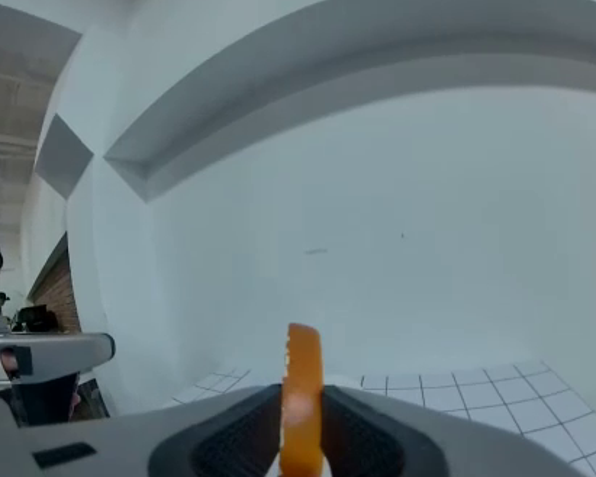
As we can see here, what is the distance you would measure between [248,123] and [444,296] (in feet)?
1.837

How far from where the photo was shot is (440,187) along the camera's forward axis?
34.7cm

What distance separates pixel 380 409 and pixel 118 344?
0.730m

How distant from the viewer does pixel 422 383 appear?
1.048 ft

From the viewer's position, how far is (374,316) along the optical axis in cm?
38.8

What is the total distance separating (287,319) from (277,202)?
0.258 metres

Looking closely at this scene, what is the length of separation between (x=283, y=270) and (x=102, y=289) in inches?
20.80

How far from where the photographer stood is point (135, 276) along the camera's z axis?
1.897 feet

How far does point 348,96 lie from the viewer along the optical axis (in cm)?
41.3

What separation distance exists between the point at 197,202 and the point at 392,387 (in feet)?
2.058

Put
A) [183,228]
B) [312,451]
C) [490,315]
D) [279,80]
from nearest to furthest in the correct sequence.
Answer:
[312,451] < [490,315] < [279,80] < [183,228]

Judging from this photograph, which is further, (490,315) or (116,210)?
(116,210)

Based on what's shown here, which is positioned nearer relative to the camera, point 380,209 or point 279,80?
point 380,209

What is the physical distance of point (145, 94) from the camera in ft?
1.498

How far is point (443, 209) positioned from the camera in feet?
1.130

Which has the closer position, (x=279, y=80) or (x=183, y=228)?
(x=279, y=80)

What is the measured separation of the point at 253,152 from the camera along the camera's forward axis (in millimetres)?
498

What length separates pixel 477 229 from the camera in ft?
1.045

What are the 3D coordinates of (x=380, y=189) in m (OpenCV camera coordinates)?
(0.150, -0.093, 0.389)

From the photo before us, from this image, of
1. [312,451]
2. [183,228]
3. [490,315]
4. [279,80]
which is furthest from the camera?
[183,228]

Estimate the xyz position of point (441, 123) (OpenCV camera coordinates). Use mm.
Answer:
(257, -218, 344)

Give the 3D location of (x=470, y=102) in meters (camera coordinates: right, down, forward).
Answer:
(0.314, -0.266, 0.319)

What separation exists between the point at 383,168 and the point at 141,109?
588 millimetres
